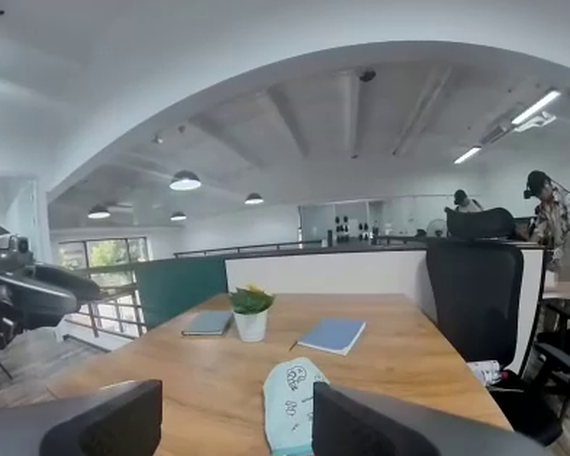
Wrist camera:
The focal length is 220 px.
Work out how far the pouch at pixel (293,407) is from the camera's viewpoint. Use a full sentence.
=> The range from the camera to the pouch at pixel (293,407) is 28.7cm.
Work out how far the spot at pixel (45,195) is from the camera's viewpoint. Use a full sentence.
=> The range from the camera to the spot at pixel (45,195) is 198.1cm.
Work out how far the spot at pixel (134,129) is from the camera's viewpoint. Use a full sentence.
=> The range from the camera to the spot at pixel (134,129) is 160.1cm.
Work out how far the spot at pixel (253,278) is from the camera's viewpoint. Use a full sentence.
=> The range from the camera to the spot at pixel (253,278) is 120.3cm.
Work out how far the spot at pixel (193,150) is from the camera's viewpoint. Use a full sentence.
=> The range from the camera to the spot at pixel (193,150) is 439.8cm.
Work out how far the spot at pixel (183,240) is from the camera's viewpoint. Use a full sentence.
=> The range from the camera to the spot at pixel (183,240) is 558.2cm.
